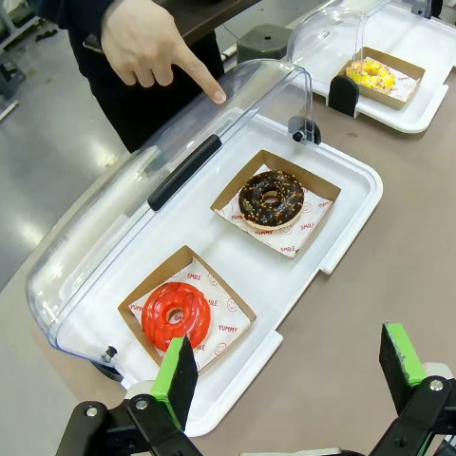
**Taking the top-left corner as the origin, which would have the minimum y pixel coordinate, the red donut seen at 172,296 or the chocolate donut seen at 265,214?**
the chocolate donut

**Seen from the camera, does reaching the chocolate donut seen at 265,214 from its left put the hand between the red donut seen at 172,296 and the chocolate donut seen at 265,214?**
yes

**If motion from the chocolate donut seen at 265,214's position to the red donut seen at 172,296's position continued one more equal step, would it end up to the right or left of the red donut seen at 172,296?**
left

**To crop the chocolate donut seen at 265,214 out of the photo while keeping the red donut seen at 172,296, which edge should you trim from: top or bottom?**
top

